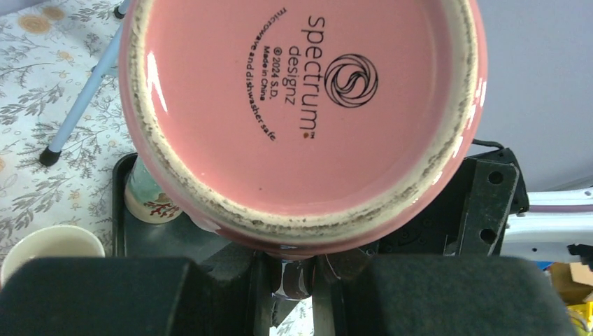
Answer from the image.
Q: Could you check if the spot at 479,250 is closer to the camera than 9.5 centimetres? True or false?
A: False.
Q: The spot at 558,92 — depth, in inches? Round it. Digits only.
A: 21
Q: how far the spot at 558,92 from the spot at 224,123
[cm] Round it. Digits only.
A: 70
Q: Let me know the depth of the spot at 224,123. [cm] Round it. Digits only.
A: 7
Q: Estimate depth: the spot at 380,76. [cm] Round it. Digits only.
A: 7
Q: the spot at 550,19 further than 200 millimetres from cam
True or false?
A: True.
